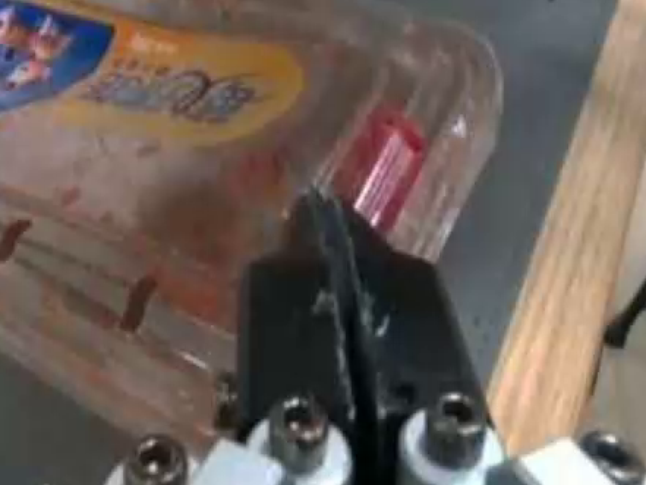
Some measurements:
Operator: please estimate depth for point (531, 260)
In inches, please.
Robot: ~7.3 in.
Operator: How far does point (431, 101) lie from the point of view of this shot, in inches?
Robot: ~7.2 in.
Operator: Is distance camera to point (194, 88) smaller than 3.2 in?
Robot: No.
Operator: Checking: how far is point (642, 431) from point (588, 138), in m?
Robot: ~1.012 m.
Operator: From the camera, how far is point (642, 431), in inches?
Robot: ~43.9 in.
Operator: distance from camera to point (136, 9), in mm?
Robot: ~214 mm.
